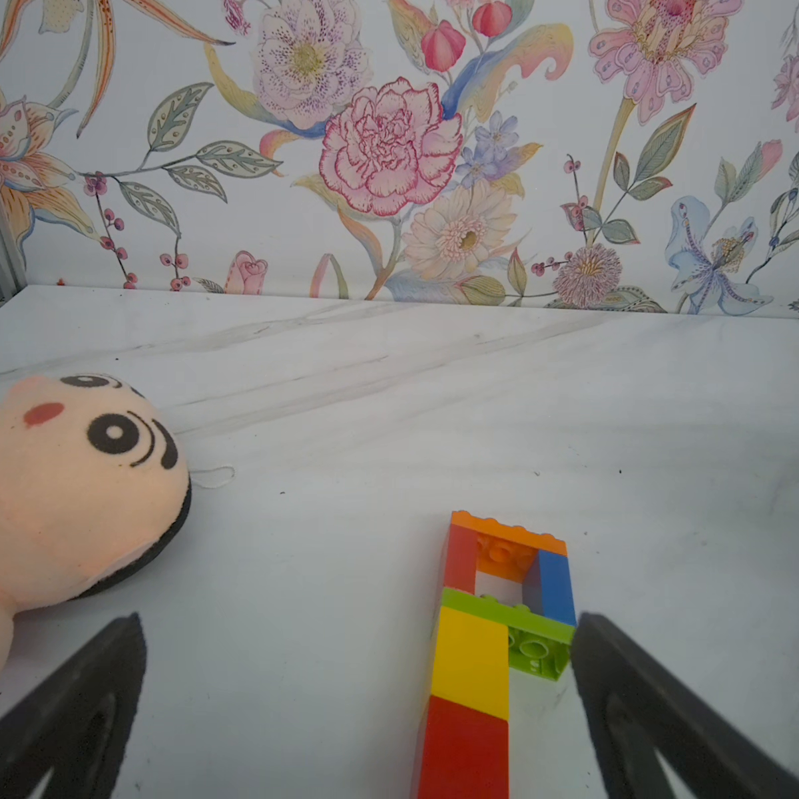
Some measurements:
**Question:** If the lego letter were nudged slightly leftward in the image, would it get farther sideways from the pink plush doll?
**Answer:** no

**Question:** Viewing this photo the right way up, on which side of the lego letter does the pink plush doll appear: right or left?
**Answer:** left

